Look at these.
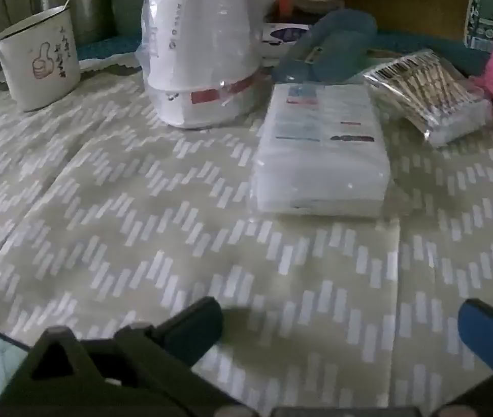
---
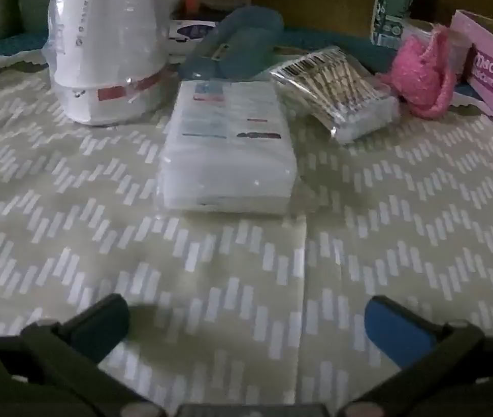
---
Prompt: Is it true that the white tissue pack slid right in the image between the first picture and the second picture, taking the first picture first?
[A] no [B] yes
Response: [A] no

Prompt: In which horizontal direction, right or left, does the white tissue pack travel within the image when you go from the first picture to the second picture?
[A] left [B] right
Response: [A] left

